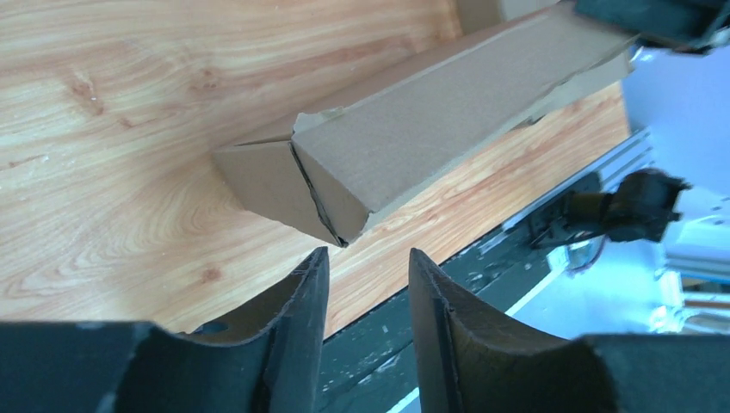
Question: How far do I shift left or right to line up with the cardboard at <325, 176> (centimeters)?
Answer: left 2.0

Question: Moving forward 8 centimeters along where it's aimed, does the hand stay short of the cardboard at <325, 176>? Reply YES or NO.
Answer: NO

